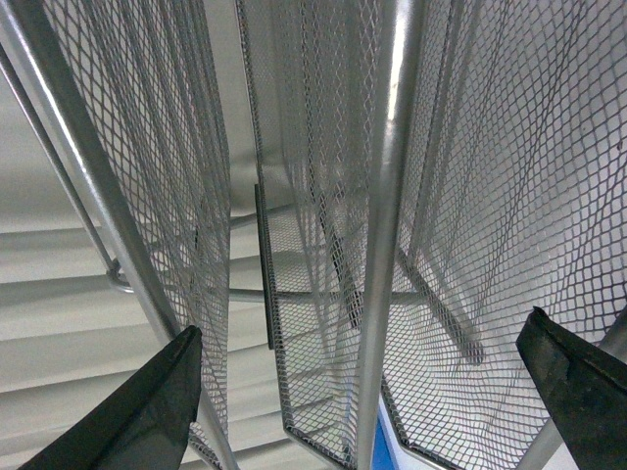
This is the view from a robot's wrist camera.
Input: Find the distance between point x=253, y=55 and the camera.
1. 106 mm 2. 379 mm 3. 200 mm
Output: 2.
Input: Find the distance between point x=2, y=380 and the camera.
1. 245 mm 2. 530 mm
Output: 2.
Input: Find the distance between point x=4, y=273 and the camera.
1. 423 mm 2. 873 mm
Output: 1.
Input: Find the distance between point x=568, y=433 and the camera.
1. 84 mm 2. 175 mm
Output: 1.
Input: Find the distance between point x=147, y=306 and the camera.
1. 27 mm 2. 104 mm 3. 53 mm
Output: 2.
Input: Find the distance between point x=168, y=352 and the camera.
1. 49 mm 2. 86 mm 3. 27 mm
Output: 2.
